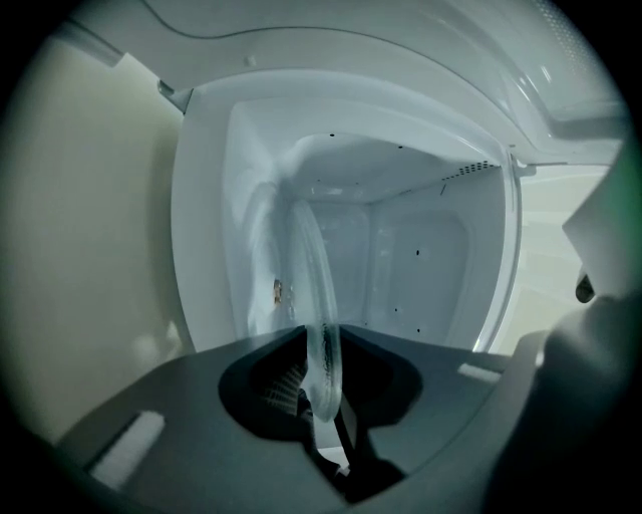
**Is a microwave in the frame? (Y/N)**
Y.

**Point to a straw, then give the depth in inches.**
No straw in view.

